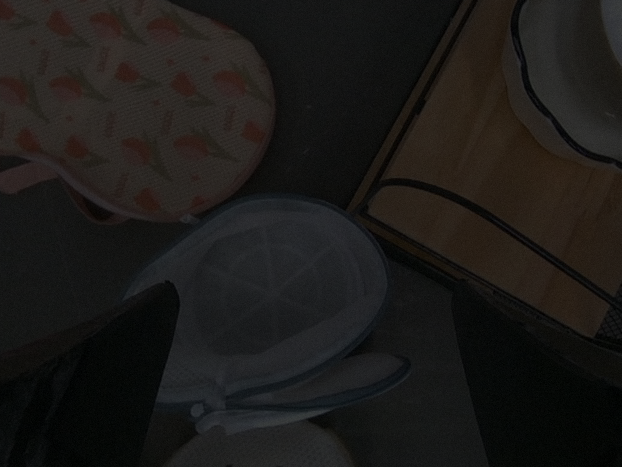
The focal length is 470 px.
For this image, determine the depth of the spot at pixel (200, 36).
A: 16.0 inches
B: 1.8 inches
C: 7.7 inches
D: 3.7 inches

A

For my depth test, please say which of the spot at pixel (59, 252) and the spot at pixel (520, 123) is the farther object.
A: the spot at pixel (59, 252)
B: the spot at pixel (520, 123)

A

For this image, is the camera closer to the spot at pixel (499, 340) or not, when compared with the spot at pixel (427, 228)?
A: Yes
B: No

A

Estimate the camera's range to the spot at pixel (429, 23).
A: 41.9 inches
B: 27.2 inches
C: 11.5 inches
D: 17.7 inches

D

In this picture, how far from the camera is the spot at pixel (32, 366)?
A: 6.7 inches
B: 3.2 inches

B

